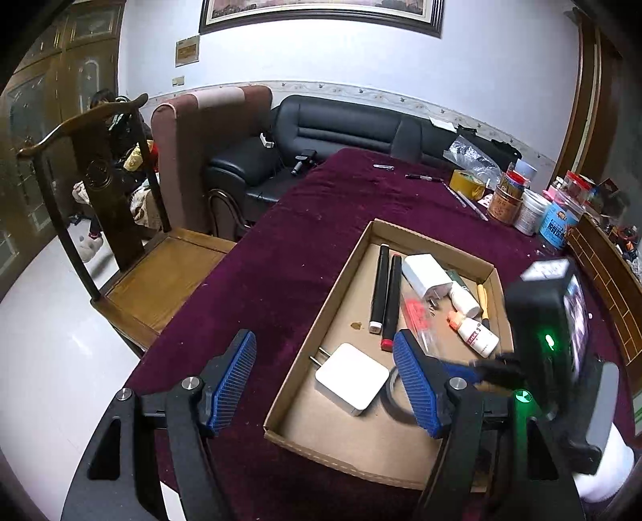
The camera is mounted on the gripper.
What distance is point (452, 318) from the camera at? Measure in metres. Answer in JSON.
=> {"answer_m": 0.246}
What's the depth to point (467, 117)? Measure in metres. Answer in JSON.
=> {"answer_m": 1.224}
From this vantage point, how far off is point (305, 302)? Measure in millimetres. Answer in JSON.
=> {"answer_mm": 256}
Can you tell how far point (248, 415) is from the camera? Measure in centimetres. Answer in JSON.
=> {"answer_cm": 16.4}
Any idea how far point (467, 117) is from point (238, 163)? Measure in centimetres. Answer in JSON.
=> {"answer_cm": 151.4}
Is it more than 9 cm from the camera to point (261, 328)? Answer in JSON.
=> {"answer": true}
